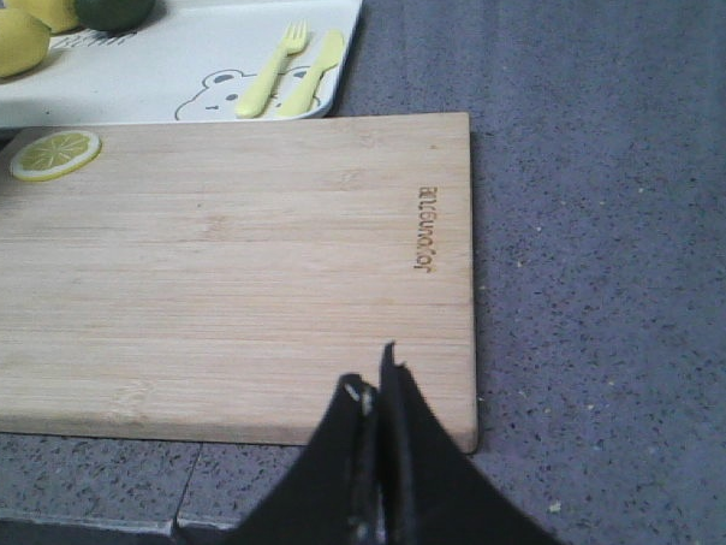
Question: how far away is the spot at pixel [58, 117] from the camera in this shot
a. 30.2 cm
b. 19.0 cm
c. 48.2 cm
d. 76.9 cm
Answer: c. 48.2 cm

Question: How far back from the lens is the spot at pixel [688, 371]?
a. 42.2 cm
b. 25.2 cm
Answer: b. 25.2 cm

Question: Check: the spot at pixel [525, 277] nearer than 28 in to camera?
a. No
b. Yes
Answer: b. Yes

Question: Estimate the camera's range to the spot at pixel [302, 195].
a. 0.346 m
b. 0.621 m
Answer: a. 0.346 m

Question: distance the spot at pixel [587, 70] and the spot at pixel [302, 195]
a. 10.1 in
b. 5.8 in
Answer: a. 10.1 in

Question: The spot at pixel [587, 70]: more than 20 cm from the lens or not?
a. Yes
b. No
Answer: a. Yes

